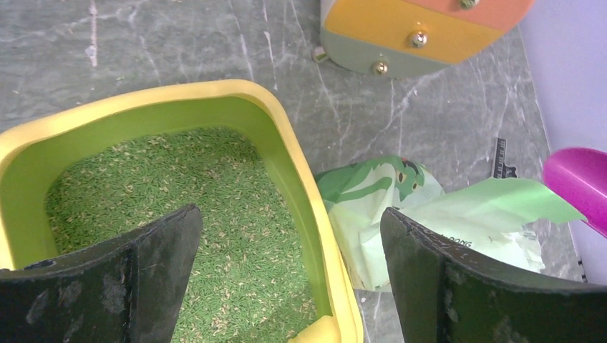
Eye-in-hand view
Give me the fingertip distance to the litter box near x=232, y=103. Report lengths in inches.

7.4 inches

From the wrist camera view, how far is the magenta scoop near x=576, y=164 from the fingertips, in inches?

11.2 inches

